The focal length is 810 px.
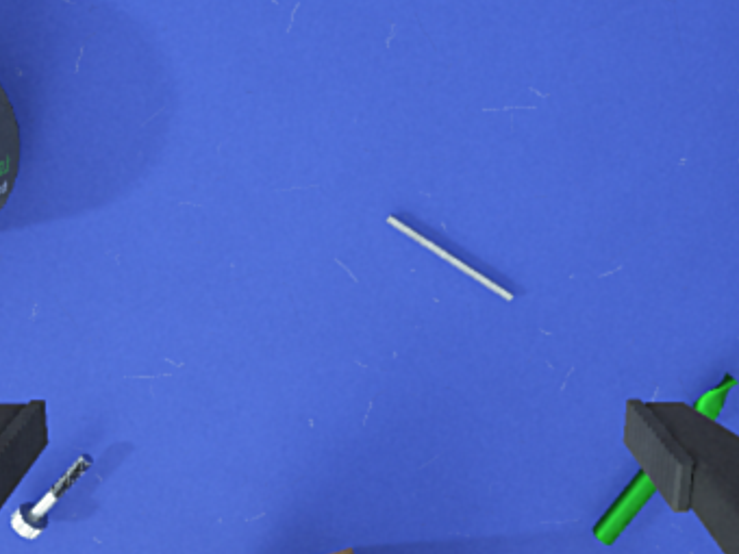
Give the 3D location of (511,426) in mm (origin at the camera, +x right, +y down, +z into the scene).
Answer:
(59, 61, 341)

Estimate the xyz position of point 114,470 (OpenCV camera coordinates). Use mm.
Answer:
(-108, 81, 345)

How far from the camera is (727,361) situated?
0.333 m

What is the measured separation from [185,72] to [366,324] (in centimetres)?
12.1

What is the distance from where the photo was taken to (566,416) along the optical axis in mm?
340

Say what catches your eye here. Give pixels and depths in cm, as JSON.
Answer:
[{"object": "bolt", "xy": [38, 513], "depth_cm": 33.9}]

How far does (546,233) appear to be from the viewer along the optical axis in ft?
1.044

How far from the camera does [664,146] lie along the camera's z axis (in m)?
0.309

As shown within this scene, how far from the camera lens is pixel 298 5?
29.3cm

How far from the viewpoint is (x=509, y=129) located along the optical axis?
1.006 ft

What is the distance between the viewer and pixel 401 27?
296 mm

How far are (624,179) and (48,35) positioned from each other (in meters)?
0.225

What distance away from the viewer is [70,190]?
31.2 centimetres
